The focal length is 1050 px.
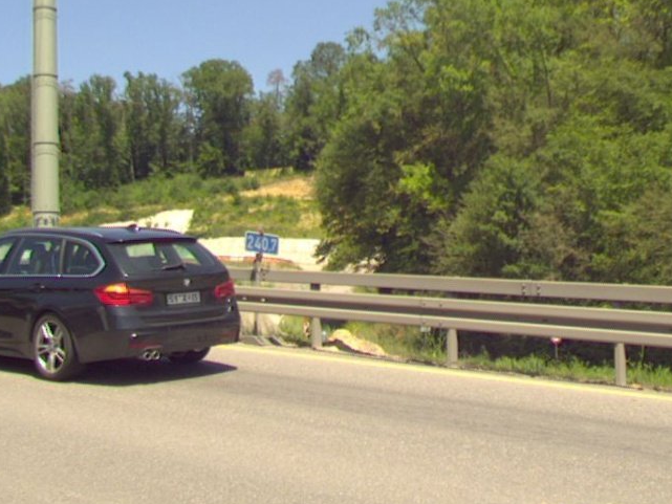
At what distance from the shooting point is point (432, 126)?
73.9 meters

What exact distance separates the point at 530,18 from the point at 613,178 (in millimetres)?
14380

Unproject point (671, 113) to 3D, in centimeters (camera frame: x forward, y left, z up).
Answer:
(5097, -1661, 664)

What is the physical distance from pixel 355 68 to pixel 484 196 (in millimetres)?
23858

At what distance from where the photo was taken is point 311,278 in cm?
950

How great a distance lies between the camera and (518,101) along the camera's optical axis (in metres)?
57.0

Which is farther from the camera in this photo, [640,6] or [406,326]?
[640,6]

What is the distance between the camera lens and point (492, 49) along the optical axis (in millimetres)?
57648

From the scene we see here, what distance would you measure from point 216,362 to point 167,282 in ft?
2.80

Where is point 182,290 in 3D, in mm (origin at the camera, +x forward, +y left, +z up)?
(8828, 1276, -311)

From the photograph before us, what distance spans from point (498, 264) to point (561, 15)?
2175cm

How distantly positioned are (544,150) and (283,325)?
50.3 meters

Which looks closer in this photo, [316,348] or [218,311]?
[218,311]

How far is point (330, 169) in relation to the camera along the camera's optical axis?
74.4 m

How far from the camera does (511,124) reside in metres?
57.0

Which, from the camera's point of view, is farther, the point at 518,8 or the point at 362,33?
the point at 362,33

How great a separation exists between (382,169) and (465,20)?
747 inches

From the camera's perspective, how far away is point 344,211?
253ft

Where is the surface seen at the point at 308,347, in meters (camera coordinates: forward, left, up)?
(9.30, 0.23, -0.81)

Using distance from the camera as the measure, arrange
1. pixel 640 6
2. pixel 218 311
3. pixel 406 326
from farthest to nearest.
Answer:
pixel 640 6 → pixel 406 326 → pixel 218 311

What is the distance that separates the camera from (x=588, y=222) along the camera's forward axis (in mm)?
48640

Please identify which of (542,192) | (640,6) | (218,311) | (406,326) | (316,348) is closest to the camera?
(218,311)

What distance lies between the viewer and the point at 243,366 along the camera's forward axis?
29.1 ft
